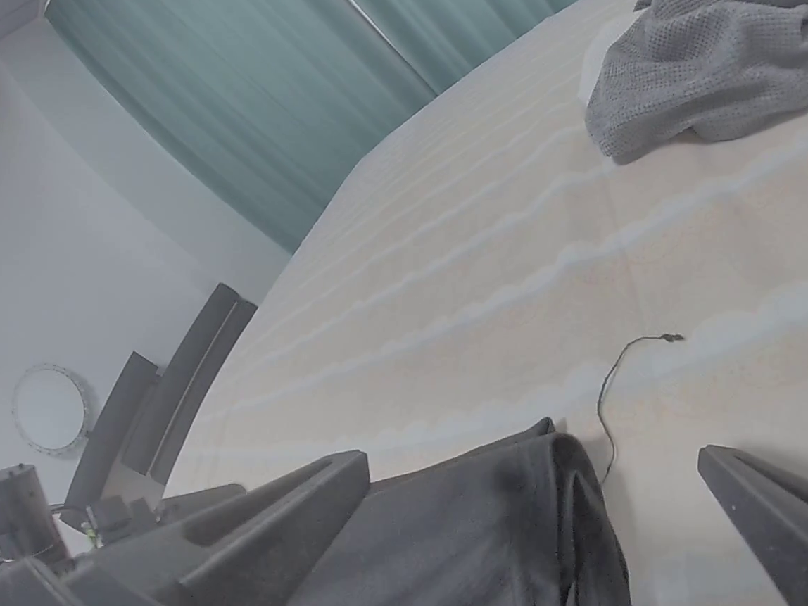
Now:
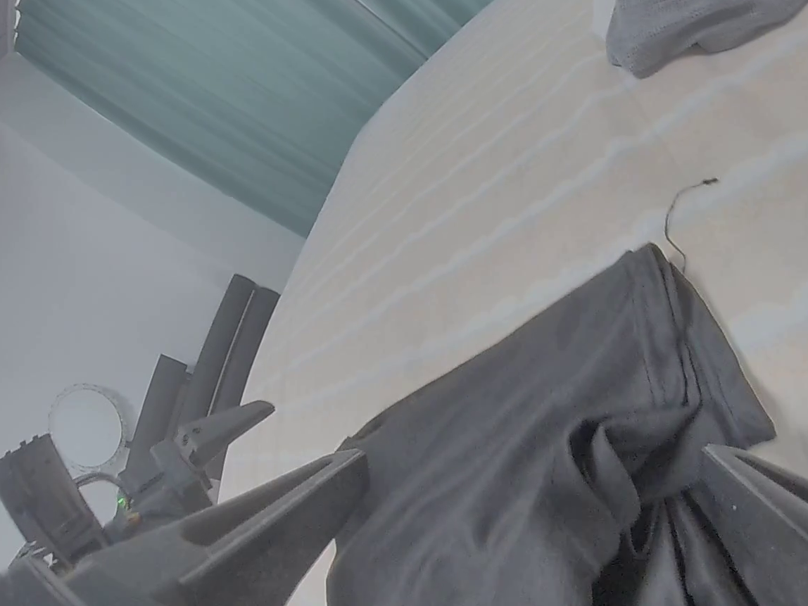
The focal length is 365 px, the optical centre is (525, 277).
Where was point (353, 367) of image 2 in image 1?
[278, 436]
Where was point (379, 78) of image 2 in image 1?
[388, 110]
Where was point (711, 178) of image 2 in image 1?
[676, 333]
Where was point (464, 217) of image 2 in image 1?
[405, 299]
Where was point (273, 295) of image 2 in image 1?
[248, 315]
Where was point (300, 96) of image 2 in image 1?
[307, 117]
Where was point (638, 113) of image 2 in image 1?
[605, 212]
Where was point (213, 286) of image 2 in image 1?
[197, 291]
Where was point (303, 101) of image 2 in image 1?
[310, 122]
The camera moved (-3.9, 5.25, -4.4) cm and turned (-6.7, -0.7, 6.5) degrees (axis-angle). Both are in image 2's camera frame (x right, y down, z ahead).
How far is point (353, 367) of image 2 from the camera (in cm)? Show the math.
Same point in image 1: (278, 436)
Lens distortion: too large to triangulate
Depth by eye: about 37.4 cm
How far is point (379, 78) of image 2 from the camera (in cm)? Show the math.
Same point in image 1: (388, 110)
Lens distortion: too large to triangulate
Depth by eye: about 145.8 cm
